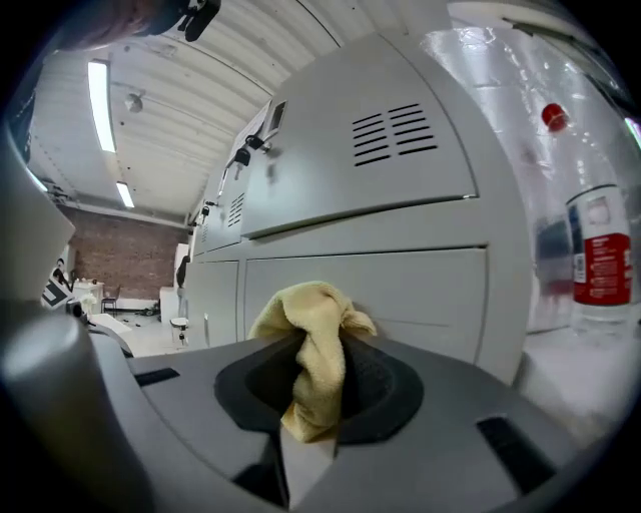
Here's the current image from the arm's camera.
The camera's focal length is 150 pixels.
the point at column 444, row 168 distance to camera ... 3.1 in
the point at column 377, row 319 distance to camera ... 3.9 in
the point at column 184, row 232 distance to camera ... 145.8 in
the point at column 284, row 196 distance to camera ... 6.4 in
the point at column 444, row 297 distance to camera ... 3.0 in
